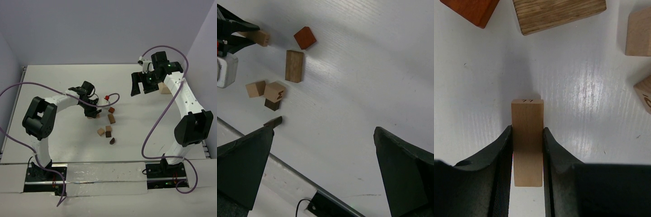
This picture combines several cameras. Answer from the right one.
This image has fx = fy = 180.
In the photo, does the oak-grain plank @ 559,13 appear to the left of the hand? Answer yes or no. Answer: No.
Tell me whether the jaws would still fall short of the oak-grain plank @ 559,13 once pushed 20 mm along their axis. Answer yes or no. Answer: Yes.
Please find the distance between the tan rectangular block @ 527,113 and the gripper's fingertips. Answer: approx 21 mm
